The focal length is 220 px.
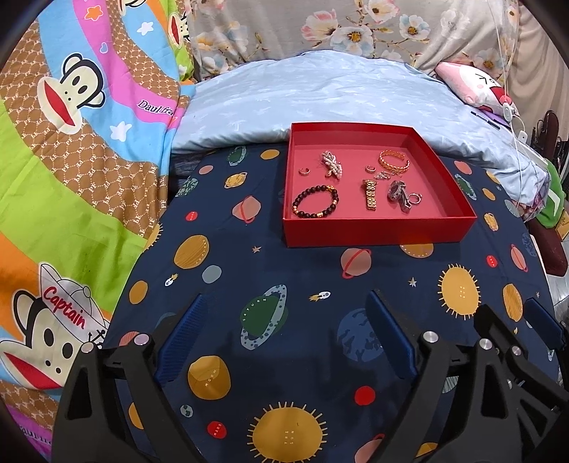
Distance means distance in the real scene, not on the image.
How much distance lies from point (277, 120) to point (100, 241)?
0.401 metres

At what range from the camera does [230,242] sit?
0.271 m

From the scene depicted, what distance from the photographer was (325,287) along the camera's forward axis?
0.220 metres

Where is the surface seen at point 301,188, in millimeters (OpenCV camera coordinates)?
(25, -62, 317)

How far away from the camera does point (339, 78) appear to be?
2.045ft

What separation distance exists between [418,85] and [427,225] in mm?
871

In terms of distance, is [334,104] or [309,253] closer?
[309,253]

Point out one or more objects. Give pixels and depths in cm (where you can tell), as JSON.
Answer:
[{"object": "gold bangle", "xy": [394, 160]}, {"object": "pale blue quilt", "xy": [320, 103], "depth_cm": 45.4}, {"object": "colourful monkey-print blanket", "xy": [71, 160]}, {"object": "red tray", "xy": [377, 233], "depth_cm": 22.4}, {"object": "dark bead bracelet", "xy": [315, 202]}, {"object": "pearl brooch", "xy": [331, 164], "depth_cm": 32.7}]

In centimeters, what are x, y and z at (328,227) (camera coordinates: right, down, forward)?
(4.5, -0.5, 22.1)

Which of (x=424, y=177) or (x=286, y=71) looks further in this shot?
(x=286, y=71)

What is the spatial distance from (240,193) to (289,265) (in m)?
0.148

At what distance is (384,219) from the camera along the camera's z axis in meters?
0.206

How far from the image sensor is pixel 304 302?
21.3 cm

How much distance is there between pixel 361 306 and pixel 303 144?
31.0 cm

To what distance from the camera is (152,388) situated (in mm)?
42

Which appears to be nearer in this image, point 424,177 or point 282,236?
point 282,236

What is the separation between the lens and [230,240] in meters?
0.272

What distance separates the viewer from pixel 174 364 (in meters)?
0.064
